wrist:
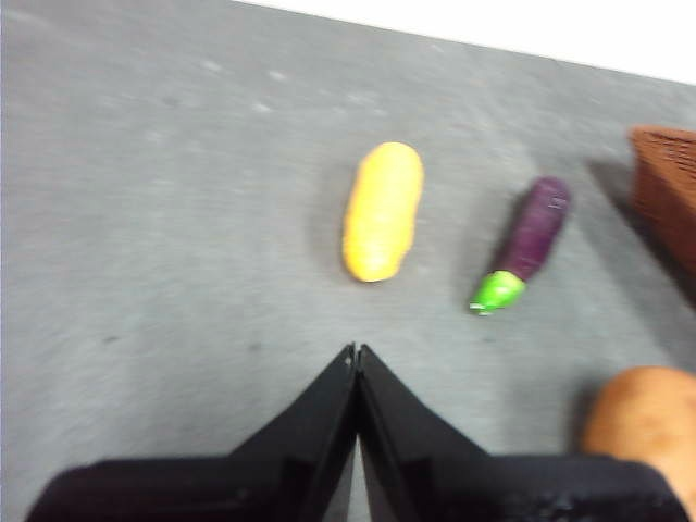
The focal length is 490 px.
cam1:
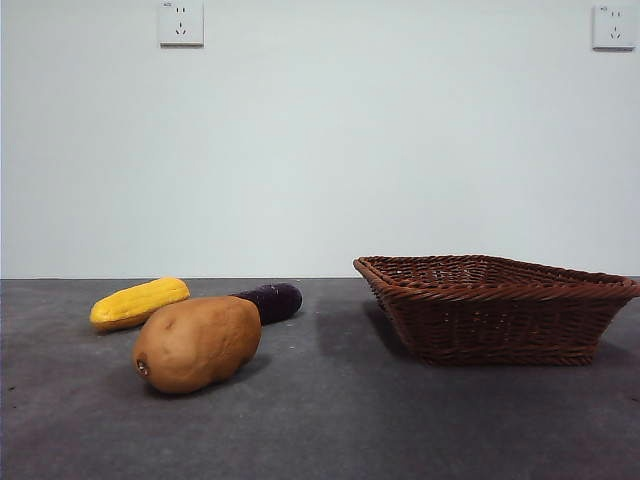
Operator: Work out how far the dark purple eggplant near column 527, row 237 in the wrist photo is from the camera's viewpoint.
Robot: Somewhere near 347mm.
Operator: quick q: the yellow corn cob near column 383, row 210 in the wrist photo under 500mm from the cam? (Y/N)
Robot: Y.
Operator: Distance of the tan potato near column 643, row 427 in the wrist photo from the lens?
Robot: The depth is 233mm.
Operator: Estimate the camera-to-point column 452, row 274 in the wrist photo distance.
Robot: Roughly 350mm.
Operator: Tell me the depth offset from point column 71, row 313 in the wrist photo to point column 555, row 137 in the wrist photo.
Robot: It's 283mm deeper.
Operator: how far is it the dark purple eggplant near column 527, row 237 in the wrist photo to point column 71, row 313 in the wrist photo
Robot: roughly 287mm
